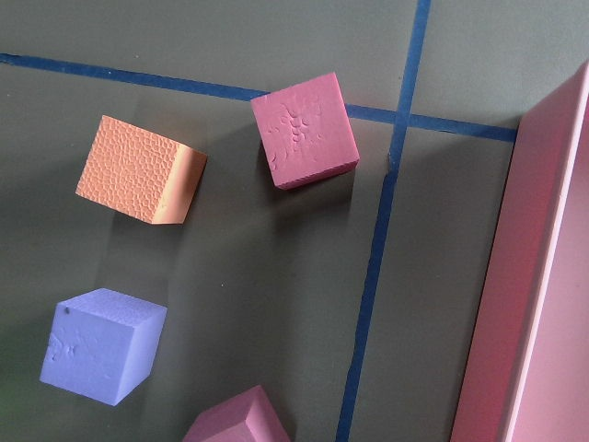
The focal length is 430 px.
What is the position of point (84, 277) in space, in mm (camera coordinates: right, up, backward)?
(-180, -49, -363)

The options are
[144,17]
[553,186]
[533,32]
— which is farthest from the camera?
[144,17]

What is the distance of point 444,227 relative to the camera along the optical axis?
33.2 cm

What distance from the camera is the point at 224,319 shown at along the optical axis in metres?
0.351

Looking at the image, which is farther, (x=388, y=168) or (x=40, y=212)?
(x=40, y=212)

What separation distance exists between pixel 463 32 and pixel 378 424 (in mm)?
315

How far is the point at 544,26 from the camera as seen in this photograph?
32.2cm

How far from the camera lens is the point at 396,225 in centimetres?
33.6

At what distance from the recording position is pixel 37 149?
365 millimetres

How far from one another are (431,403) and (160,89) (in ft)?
1.100

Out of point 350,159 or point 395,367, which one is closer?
point 350,159

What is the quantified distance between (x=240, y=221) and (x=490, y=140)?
0.675 feet

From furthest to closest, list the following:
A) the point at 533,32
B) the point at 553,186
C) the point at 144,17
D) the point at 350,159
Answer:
the point at 144,17
the point at 533,32
the point at 350,159
the point at 553,186

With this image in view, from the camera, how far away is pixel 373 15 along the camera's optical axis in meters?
0.335

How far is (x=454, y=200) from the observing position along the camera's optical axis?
1.087 feet

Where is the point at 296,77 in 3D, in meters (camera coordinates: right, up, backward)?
(0.001, 0.114, -0.342)

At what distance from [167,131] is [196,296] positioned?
139mm

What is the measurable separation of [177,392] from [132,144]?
0.680ft

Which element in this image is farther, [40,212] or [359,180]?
[40,212]

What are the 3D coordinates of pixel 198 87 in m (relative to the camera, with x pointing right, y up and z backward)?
(-0.080, 0.109, -0.350)

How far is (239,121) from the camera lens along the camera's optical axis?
0.347m

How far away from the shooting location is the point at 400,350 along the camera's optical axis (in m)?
0.337

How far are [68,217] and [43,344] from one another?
4.44 inches
